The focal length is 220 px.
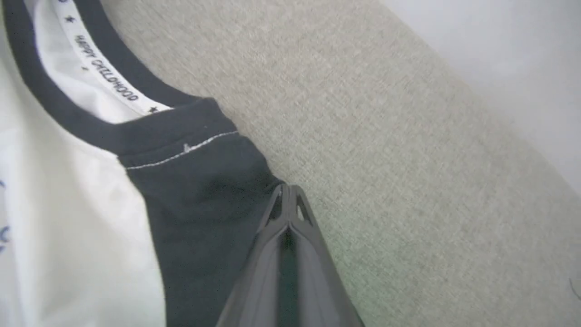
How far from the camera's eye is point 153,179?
0.109m

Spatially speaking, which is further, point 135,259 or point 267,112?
point 267,112

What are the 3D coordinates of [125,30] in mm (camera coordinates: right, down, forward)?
(-101, -82, 135)

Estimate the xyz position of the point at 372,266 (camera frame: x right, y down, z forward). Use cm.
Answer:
(5.1, 6.2, 13.4)

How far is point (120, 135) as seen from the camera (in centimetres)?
10.9

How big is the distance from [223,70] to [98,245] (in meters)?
0.116

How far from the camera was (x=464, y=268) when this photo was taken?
0.148m

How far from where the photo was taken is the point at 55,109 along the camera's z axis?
4.25 inches

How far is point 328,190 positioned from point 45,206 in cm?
14.2

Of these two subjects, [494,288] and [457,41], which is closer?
[494,288]

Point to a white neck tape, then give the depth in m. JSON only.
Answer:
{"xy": [106, 76], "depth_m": 0.116}

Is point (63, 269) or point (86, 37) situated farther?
point (86, 37)

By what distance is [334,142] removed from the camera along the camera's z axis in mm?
147

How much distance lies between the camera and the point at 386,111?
163mm

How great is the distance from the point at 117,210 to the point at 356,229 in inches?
5.12

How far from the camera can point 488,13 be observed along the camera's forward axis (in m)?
0.212

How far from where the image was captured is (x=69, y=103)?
109 mm

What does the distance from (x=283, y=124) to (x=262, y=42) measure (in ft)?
0.205
